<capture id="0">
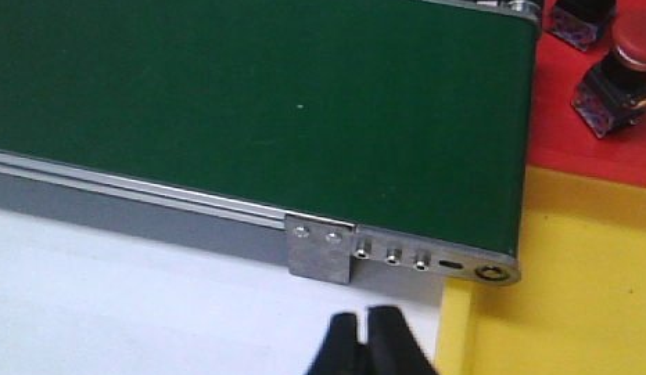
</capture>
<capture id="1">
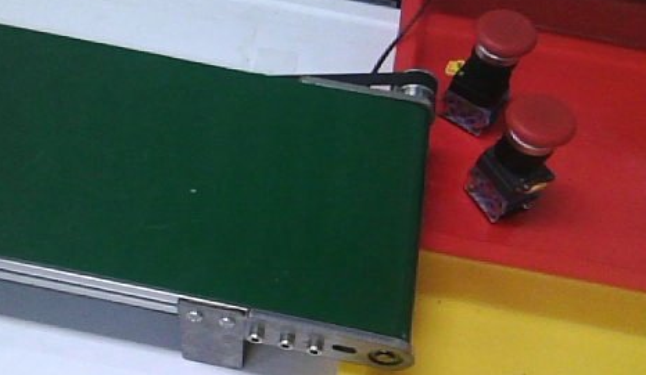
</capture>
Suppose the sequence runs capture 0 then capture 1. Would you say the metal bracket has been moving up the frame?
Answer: no
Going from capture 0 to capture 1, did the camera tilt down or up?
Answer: up
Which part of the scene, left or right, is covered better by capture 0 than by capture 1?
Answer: left
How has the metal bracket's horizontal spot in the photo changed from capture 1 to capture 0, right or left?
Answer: right
